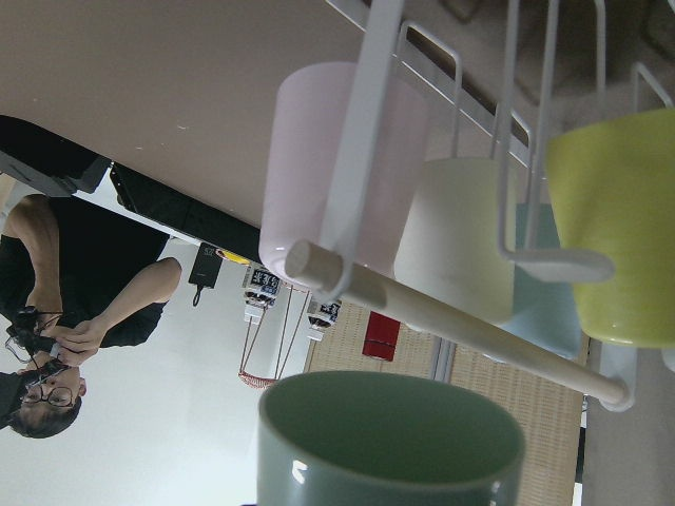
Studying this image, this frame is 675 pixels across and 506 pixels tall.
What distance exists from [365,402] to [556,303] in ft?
0.48

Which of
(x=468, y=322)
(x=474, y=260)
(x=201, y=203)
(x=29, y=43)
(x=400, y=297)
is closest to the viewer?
(x=400, y=297)

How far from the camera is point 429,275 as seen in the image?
244 mm

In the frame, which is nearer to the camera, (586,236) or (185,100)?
(586,236)

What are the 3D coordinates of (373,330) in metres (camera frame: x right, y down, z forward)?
(0.070, 0.145, 0.957)

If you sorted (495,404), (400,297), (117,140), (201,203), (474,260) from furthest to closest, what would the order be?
(201,203) → (117,140) → (474,260) → (400,297) → (495,404)

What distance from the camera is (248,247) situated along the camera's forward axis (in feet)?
2.38

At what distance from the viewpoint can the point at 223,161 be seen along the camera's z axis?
1.724 feet

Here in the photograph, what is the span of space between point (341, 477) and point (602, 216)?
0.14 meters

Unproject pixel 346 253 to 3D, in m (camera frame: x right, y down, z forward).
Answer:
(0.003, -0.001, 0.156)

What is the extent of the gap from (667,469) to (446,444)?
1.17 m

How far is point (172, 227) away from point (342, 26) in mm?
436

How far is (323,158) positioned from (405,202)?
0.04m

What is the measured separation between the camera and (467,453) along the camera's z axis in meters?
0.15

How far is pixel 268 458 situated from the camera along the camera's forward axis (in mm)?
126

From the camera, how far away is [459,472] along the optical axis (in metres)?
0.15

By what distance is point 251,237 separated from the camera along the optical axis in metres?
0.73

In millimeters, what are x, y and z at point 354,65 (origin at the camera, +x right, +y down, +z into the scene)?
(7, -77, 200)

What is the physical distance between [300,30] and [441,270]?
176 mm

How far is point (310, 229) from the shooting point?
18.4cm

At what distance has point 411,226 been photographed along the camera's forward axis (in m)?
0.25

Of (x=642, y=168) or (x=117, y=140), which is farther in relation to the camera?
(x=117, y=140)

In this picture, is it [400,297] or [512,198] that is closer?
[400,297]
